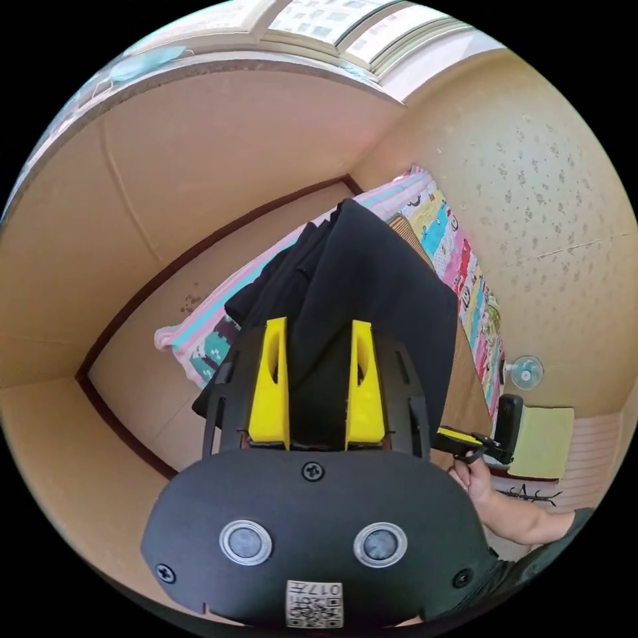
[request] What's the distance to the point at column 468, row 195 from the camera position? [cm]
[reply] 96.3
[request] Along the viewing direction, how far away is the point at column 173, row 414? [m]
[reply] 0.920
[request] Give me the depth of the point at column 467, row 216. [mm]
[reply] 1092
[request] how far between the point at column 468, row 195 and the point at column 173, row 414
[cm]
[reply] 265.8
